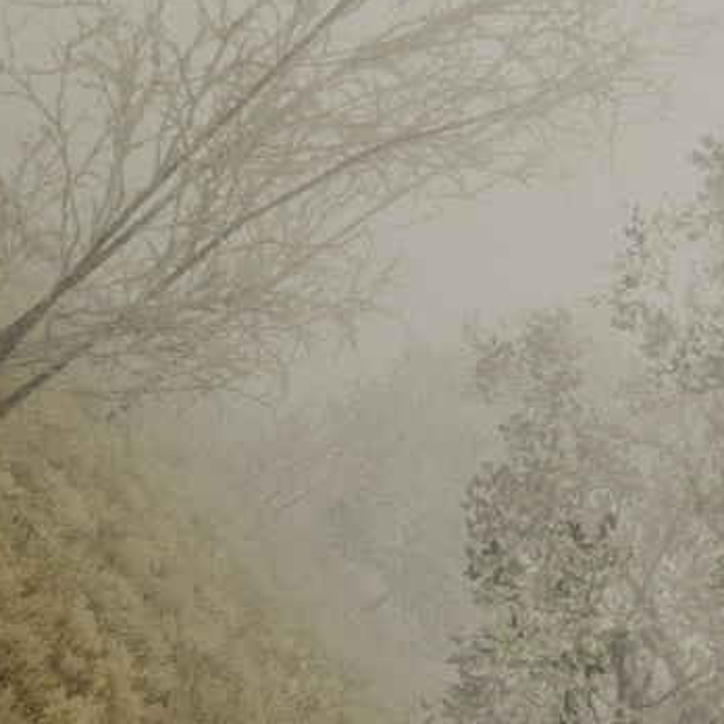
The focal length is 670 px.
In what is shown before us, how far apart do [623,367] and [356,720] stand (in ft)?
58.2

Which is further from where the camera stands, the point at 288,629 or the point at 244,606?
the point at 288,629

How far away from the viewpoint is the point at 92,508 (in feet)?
31.9

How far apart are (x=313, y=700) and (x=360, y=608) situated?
15803 millimetres

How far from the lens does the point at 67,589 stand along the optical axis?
7462mm

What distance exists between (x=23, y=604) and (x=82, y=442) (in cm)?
615

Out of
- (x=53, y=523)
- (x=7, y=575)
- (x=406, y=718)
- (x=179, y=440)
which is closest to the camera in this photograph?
(x=7, y=575)

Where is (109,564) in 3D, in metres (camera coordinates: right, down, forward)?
(-3.42, 2.75, 9.12)

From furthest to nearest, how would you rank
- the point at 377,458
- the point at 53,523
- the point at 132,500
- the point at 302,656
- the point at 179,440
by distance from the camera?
the point at 377,458 > the point at 179,440 > the point at 302,656 > the point at 132,500 > the point at 53,523

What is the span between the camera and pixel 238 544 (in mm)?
16366

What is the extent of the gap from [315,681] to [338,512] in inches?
587

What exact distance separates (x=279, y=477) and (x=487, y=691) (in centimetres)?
1221

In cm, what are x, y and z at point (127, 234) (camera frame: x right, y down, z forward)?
(-366, -201, 1051)

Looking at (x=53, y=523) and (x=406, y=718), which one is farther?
(x=406, y=718)

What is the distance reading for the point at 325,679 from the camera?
12767mm

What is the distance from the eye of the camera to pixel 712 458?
9908 millimetres

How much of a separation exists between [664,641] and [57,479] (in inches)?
400

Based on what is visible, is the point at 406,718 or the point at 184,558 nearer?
the point at 184,558

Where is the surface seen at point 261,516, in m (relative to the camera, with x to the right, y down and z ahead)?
(-3.56, 5.51, 23.76)

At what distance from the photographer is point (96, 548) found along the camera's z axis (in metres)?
9.00

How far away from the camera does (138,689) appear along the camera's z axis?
24.2 ft

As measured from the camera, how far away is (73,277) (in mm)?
9431

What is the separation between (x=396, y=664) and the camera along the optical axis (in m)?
25.3
